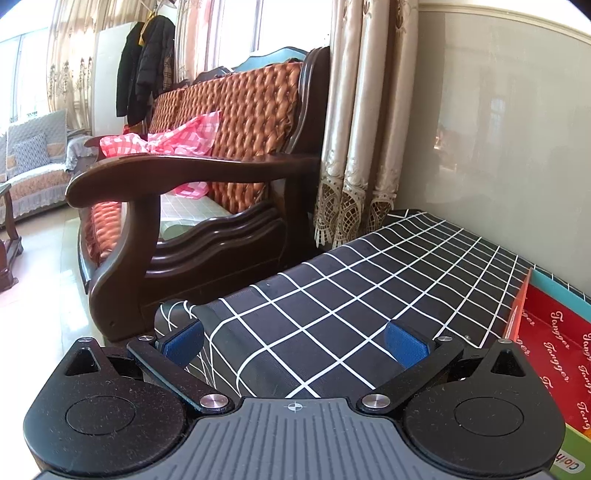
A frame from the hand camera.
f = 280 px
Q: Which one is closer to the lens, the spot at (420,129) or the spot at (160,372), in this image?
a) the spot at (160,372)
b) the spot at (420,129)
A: a)
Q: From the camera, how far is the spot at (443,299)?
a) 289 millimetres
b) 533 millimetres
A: a)
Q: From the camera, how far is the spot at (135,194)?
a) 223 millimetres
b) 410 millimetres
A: b)
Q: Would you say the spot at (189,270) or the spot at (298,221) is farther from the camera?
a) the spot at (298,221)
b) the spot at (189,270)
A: a)
